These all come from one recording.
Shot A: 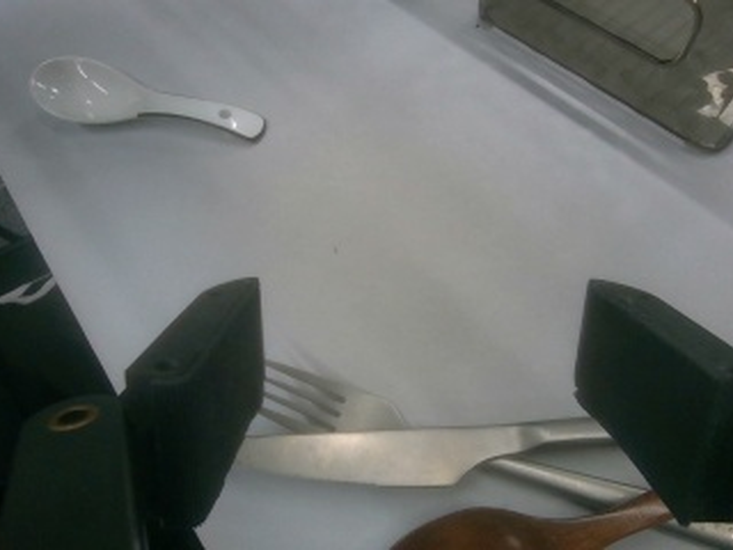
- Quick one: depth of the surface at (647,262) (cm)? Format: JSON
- {"result_cm": 20.6}
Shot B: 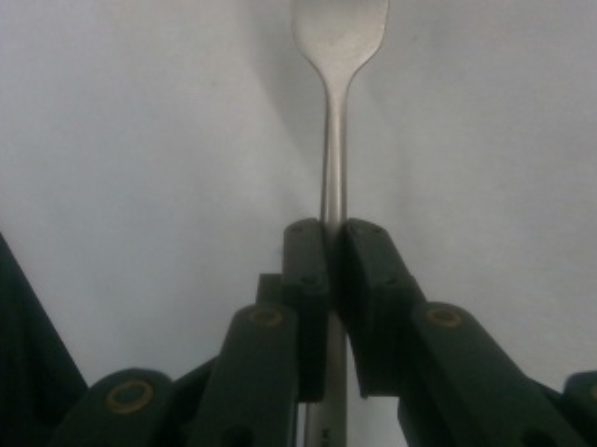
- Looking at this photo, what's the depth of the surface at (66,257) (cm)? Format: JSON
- {"result_cm": 13.9}
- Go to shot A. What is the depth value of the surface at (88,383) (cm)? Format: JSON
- {"result_cm": 26.0}
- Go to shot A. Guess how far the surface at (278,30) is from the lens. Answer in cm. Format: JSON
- {"result_cm": 30.1}
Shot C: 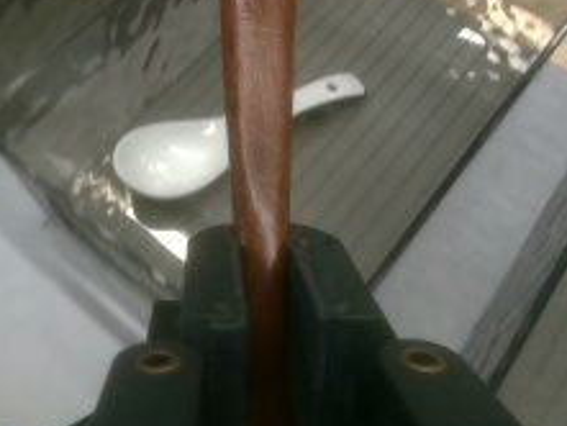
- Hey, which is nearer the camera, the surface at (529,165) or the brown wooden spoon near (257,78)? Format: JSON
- {"result": "brown wooden spoon near (257,78)"}
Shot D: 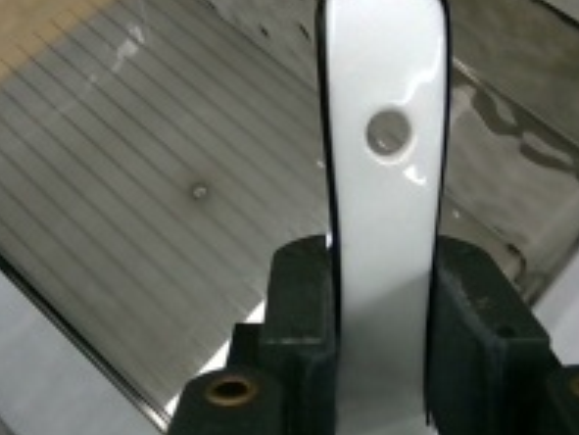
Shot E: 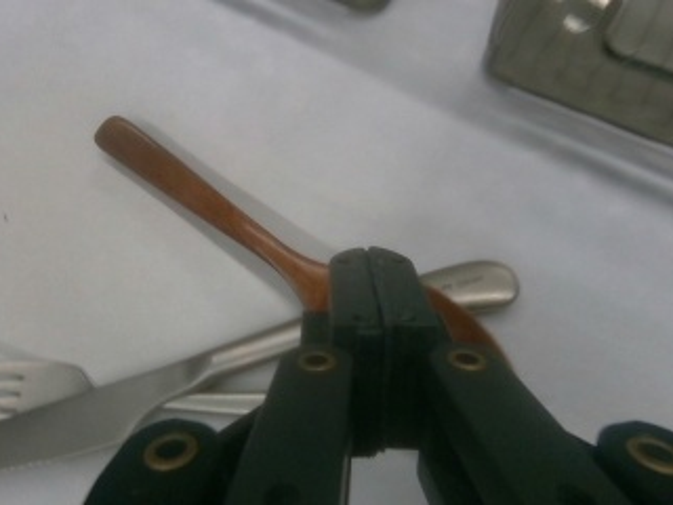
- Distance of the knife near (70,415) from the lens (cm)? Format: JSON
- {"result_cm": 14.6}
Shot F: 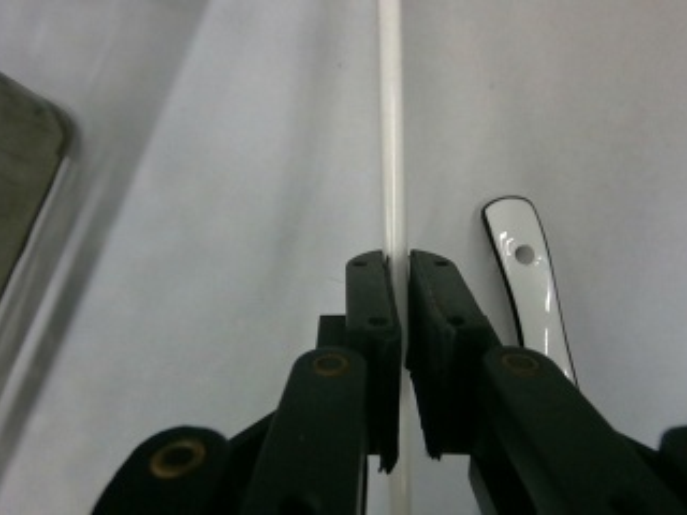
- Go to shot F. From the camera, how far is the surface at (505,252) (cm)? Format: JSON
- {"result_cm": 14.5}
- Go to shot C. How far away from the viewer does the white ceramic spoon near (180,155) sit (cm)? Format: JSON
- {"result_cm": 26.2}
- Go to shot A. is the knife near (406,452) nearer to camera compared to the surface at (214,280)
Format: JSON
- {"result": true}
